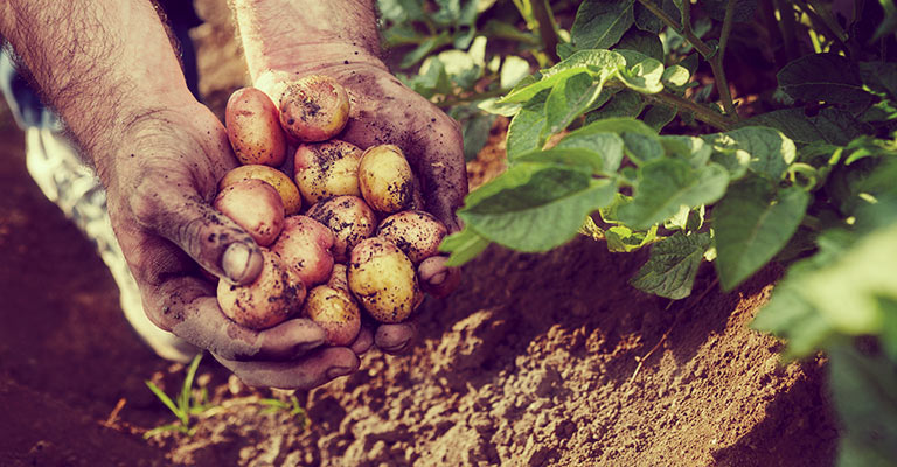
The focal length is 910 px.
The real-world width of the potato with dirt on skin at 263,295 is close to 1.6 inches.
To fit around the pile of potatoes, the fingers should spread 5.1 inches.
The breadth of the small potato at 383,280 is about 1.4 inches.
The potato with dirt on skin at 263,295 has a depth from the camera of 18.8 inches.
